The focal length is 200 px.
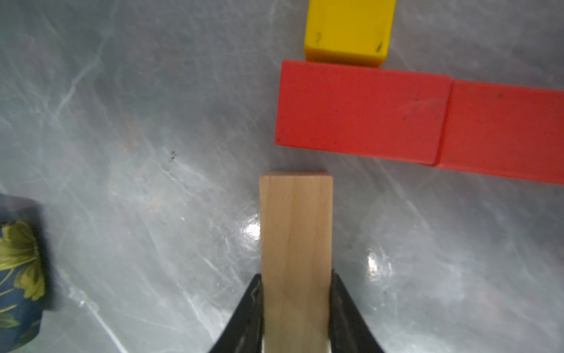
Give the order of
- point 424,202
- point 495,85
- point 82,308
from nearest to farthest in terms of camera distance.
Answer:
1. point 495,85
2. point 424,202
3. point 82,308

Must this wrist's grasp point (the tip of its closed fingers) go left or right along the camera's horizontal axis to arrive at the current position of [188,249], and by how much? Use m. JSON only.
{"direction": "left", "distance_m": 0.051}

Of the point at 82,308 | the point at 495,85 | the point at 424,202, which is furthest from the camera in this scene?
the point at 82,308

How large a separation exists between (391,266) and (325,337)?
4.2cm

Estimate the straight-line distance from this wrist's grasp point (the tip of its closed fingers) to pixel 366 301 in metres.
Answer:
0.04

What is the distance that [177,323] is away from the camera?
0.349ft

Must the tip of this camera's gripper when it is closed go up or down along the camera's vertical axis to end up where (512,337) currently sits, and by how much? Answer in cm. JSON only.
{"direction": "down", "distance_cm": 2.2}

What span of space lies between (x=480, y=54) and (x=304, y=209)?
9.1 centimetres

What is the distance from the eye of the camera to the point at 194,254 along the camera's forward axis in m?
0.10

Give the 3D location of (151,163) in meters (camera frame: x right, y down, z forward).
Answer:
(-0.067, -0.004, 0.096)

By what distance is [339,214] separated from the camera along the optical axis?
3.61 inches

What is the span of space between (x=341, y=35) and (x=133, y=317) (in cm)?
16.2

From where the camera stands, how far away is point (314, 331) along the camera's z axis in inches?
3.11

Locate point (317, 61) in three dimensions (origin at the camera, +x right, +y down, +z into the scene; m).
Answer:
(0.012, -0.041, 0.079)

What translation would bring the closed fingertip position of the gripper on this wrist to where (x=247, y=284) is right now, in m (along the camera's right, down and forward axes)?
(-0.021, 0.002, 0.005)

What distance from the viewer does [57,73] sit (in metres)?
0.10

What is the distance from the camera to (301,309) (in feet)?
0.26

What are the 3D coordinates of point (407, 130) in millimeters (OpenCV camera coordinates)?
(43, -14, 71)

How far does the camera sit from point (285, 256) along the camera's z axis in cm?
7.8

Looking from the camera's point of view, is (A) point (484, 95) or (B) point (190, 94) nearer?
(A) point (484, 95)

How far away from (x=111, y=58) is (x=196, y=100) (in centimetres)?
4.4

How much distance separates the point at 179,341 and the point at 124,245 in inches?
2.24

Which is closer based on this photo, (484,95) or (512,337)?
(484,95)

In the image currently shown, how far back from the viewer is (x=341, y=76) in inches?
2.78

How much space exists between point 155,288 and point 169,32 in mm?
118

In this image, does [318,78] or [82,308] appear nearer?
[318,78]

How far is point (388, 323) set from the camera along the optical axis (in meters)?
0.10
